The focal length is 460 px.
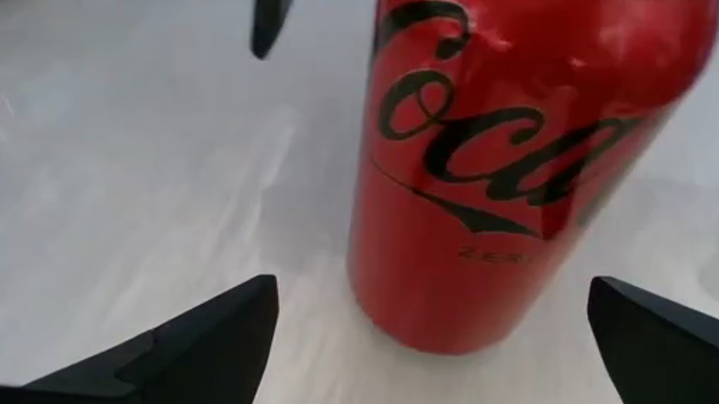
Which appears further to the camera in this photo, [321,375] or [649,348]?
[321,375]

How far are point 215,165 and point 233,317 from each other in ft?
0.433

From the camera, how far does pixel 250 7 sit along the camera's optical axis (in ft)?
1.000

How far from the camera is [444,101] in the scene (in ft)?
0.275

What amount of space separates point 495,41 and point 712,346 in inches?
2.28

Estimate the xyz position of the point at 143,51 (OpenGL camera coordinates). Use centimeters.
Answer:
(-12.0, 8.3, -26.0)

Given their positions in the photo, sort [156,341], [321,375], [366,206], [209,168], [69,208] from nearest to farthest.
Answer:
[156,341] → [366,206] → [321,375] → [69,208] → [209,168]

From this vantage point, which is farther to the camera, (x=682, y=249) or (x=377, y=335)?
(x=682, y=249)

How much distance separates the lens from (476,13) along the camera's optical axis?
75mm

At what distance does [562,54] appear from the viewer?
7.3cm

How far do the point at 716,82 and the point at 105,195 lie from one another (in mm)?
369

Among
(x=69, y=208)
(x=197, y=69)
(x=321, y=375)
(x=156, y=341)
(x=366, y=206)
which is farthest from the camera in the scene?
(x=197, y=69)

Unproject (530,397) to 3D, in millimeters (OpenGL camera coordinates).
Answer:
(56, -64, -144)

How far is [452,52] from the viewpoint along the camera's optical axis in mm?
79

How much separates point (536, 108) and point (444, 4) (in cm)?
2.3

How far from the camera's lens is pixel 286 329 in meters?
0.154

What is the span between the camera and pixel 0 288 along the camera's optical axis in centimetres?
15.6

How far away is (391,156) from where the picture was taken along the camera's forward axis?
0.100 meters

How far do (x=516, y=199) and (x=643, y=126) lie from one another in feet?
0.086

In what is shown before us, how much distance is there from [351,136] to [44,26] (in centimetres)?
19.3

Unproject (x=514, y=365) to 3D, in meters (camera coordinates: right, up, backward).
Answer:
(0.053, -0.056, -0.152)

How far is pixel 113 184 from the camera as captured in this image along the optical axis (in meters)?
0.192

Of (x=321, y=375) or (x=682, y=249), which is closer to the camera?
(x=321, y=375)
